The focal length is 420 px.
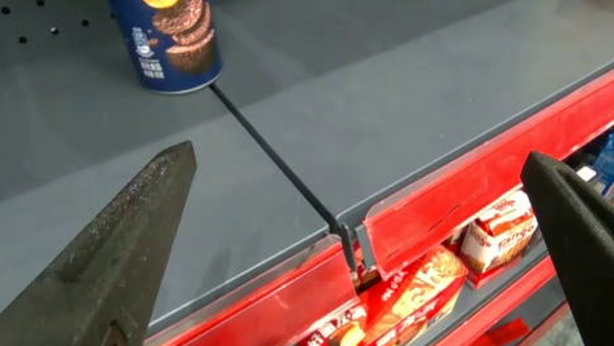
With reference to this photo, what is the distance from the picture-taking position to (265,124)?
0.271 m

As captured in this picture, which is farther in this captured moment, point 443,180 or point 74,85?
point 74,85

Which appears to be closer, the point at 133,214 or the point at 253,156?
the point at 133,214

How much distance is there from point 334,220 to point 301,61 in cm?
14.7

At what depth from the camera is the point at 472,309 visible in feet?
1.976

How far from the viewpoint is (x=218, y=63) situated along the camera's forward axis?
0.306 meters

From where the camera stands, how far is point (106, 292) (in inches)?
3.08

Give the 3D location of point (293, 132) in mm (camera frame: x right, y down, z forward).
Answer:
(-8, -25, 265)

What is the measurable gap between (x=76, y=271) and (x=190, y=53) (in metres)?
0.225

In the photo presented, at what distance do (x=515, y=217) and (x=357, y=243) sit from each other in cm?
41.9

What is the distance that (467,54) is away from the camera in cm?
31.4

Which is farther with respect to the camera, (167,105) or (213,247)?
(167,105)

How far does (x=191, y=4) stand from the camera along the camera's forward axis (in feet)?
0.889

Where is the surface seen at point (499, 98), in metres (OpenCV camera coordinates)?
(0.129, -0.049, 0.276)

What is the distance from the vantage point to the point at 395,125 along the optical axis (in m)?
0.265

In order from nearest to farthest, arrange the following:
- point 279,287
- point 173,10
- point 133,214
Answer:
point 133,214, point 279,287, point 173,10

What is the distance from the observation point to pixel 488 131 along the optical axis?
258mm

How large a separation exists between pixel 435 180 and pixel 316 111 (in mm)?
88

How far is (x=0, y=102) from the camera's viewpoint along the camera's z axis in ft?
1.019

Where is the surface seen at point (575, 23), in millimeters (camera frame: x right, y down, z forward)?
(219, -121, 335)

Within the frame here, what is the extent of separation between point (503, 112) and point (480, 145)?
3.2cm

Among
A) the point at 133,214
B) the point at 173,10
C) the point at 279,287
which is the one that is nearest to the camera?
the point at 133,214

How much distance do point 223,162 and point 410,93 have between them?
0.437 feet
